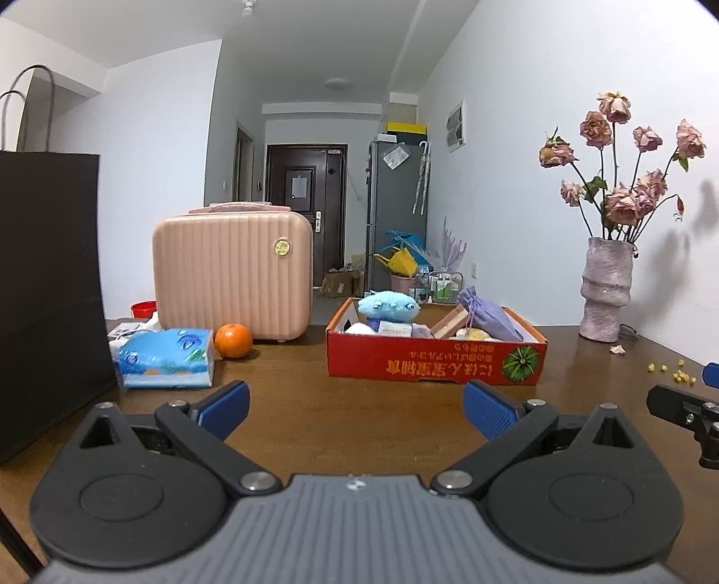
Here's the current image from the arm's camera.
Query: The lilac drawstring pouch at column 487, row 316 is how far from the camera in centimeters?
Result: 51.0 cm
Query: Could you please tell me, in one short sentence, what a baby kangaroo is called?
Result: A baby kangaroo is called a joey.
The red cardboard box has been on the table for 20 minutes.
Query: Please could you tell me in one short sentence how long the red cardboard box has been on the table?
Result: The red cardboard box has been on the table for 20 minutes.
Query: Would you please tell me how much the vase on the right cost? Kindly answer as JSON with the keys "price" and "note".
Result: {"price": null, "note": "I'm sorry, the price can't be told from the photo."}
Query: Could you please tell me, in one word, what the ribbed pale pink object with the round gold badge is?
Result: Suitcase
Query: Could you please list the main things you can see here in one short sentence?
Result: I can see a pink suitcase, a blue pack, an orange, a red box of assorted items, a vase of dried-looking flowers, and a dark door in the background.
